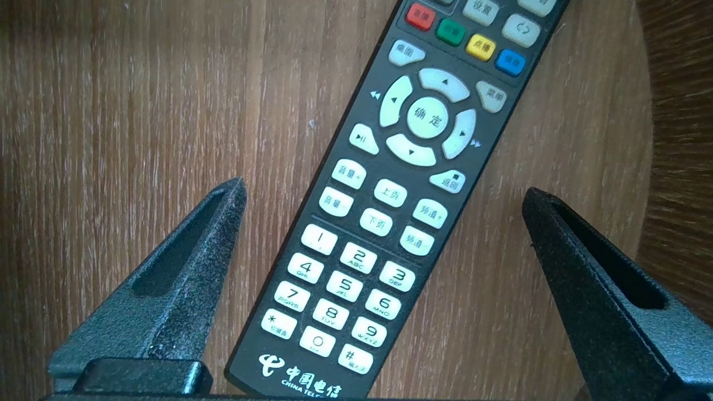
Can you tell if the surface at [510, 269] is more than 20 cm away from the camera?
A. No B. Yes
A
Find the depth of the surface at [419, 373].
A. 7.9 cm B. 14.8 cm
B
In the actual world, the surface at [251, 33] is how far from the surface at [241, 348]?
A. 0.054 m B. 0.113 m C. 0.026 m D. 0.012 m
B
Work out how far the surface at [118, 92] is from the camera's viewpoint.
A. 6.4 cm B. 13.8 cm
B
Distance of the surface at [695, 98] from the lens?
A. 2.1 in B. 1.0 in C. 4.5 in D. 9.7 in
C
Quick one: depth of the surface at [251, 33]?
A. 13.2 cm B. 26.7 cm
A
